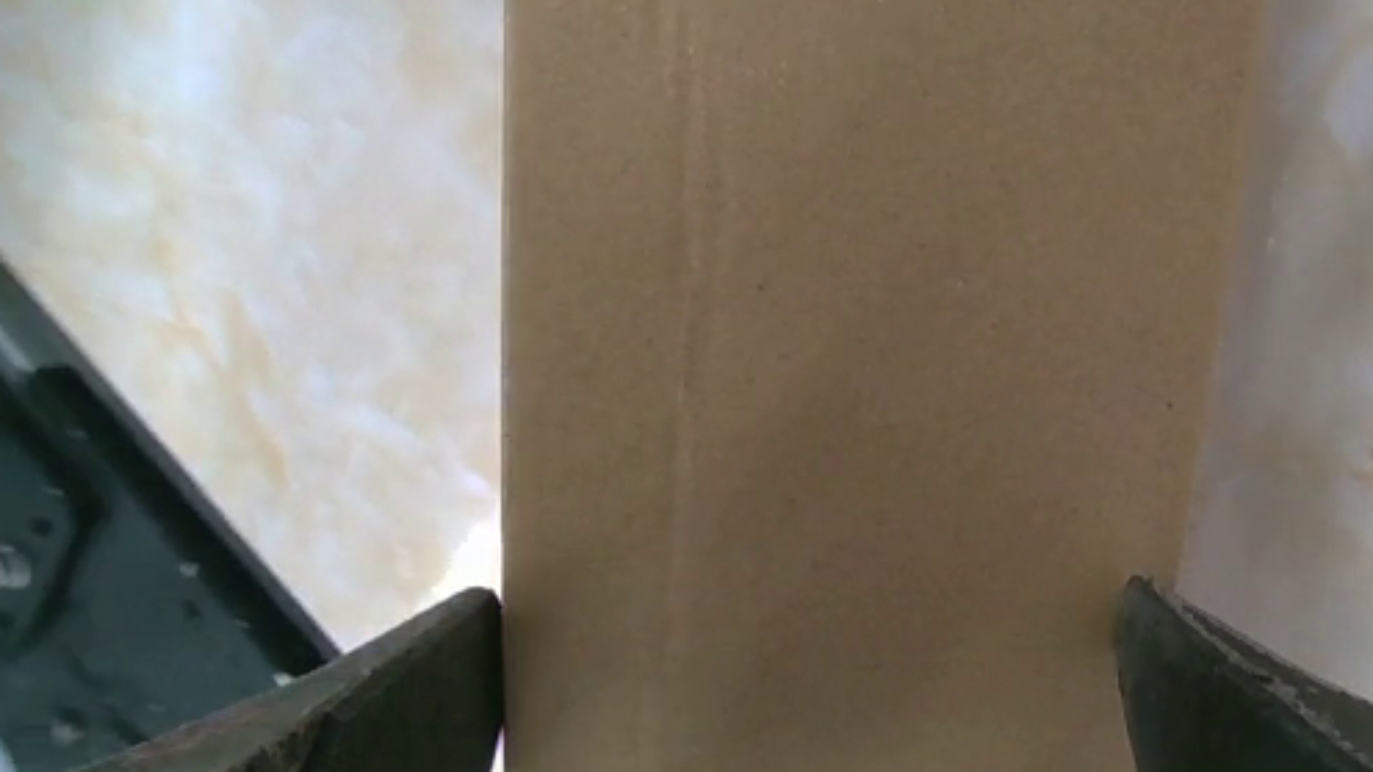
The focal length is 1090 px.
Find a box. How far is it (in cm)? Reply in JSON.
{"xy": [878, 67], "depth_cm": 12.9}
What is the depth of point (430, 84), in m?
0.242
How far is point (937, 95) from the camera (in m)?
0.131
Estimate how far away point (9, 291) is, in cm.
31.6
